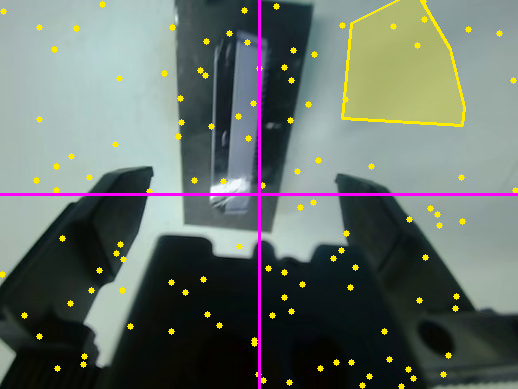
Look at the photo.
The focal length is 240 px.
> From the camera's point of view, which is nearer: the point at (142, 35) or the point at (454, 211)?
the point at (142, 35)
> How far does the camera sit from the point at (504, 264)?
The camera is 21.2 centimeters from the point at (504, 264).
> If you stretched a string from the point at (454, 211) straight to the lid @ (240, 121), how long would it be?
Somewhere around 18.3 centimeters.
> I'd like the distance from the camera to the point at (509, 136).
The camera is 15.4 centimeters from the point at (509, 136).
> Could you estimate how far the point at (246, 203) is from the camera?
That's 14.4 centimeters.
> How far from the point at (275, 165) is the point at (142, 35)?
Somewhere around 10.1 centimeters.
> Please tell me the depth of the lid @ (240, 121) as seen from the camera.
12.0 centimeters from the camera.
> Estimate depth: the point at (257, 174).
13.5 centimeters or so.
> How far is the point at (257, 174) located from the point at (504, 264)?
About 25.6 centimeters, straight-line.
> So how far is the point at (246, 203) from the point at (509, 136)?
18.3 centimeters
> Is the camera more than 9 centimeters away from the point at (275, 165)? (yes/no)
yes
